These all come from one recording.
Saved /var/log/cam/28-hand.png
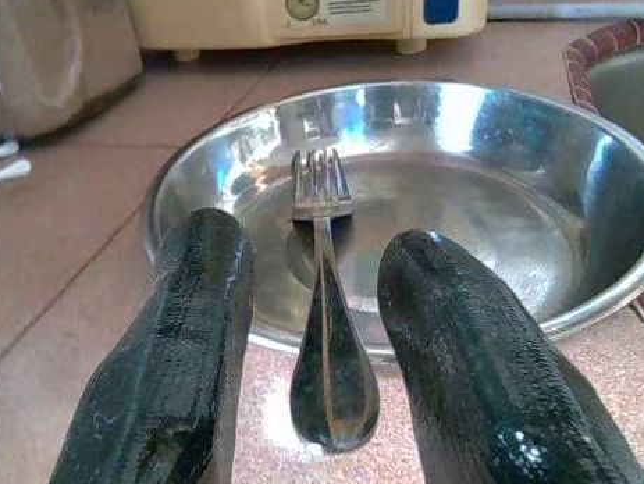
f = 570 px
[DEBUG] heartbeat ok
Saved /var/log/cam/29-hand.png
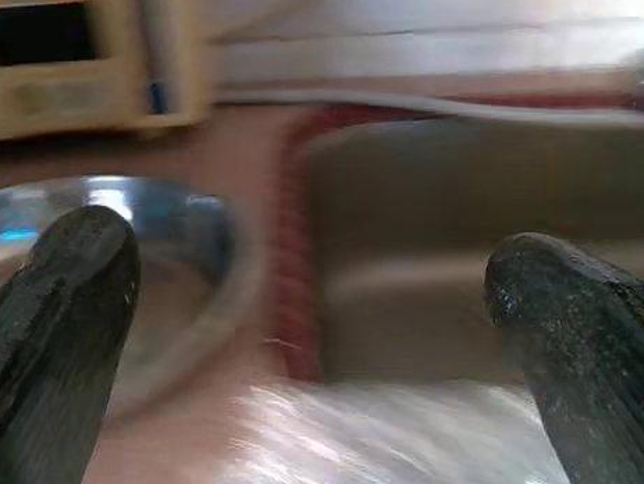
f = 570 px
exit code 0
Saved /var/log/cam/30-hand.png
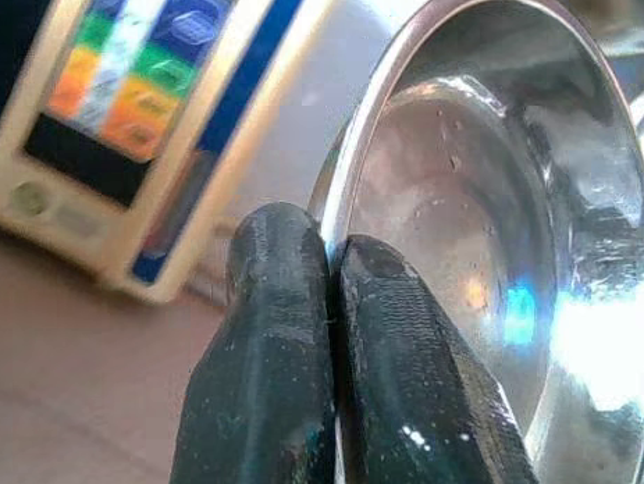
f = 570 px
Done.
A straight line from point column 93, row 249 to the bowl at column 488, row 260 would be 22.9 cm long.
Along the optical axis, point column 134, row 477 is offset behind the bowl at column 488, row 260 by 3.8 cm.
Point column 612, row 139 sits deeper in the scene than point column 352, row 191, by 10.8 cm.
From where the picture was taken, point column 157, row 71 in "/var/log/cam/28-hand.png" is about 37.1 cm away.
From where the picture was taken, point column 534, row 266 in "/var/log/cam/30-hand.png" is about 21.7 cm away.
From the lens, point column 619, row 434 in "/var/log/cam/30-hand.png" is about 20.4 cm away.
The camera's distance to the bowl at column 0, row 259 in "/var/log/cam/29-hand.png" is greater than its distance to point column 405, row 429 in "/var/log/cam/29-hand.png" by 9.9 cm.
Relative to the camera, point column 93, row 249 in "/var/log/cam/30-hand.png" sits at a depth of 32.2 cm.
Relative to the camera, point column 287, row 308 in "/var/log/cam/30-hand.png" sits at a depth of 6.9 cm.
